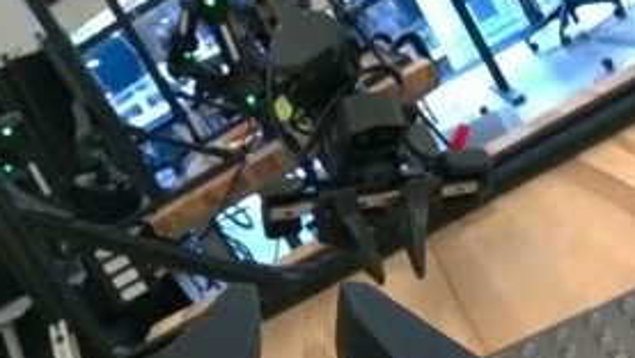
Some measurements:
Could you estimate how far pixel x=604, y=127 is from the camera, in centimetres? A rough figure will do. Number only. 76
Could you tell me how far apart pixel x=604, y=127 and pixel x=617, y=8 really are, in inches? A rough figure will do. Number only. 150
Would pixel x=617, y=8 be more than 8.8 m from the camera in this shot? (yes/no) no
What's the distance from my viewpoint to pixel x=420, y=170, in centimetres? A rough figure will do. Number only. 59
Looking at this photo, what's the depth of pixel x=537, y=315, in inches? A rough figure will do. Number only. 21
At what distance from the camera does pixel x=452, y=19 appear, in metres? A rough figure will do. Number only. 4.17
